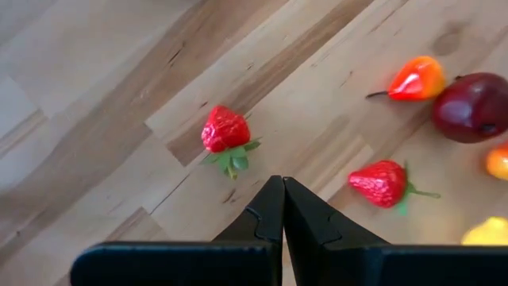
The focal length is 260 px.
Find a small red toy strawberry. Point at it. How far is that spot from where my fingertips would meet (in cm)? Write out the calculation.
Where the fingertips would meet: at (279, 190), depth ≈ 11.0 cm
Small red toy strawberry: at (228, 143), depth ≈ 16.2 cm
Forward = object depth − fingertip depth = 16.2 − 11.0 = 5.2 cm
Right of the fingertips ≈ -2.7 cm
Down from the fingertips ≈ -2.0 cm
Total distance = √(forward² + right² + down²) = √(5.2² + (-2.7)² + (-2.0)²) = 6.2 cm
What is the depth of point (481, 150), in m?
0.202
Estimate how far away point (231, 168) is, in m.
0.161
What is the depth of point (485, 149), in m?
0.202
